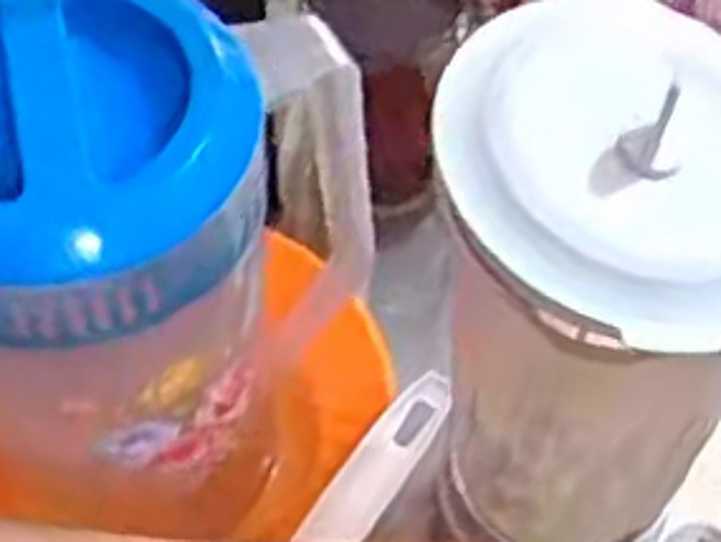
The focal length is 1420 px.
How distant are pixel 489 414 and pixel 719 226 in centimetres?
11.2

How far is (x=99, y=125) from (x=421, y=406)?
0.208 m

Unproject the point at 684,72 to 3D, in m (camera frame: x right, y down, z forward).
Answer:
(0.096, -0.059, 0.421)

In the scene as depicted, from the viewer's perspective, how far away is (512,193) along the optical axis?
0.385 meters

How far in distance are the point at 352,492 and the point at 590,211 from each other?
0.219m

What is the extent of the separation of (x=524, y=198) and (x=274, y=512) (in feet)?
0.928

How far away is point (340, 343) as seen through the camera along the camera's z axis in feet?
2.040

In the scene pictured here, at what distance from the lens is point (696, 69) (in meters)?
0.420

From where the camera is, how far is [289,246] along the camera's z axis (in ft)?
2.105

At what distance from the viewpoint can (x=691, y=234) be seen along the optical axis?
1.274 feet

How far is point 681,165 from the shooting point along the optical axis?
39.8cm

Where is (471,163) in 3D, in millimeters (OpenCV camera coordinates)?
(30, -29, 387)

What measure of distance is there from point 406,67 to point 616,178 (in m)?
0.237

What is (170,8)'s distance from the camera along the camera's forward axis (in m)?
0.465

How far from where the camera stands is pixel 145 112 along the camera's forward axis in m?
0.449

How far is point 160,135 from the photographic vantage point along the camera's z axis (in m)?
0.448

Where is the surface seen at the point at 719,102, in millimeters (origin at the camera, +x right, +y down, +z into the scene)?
(105, -49, 412)
